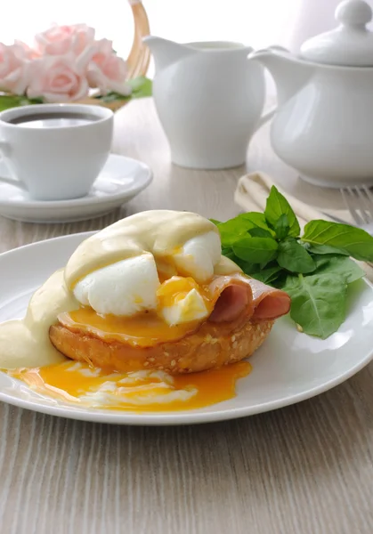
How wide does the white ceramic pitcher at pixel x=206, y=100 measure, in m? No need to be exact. 0.10
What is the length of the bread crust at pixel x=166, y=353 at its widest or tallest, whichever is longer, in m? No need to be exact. 0.09
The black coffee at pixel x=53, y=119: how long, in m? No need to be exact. 0.06
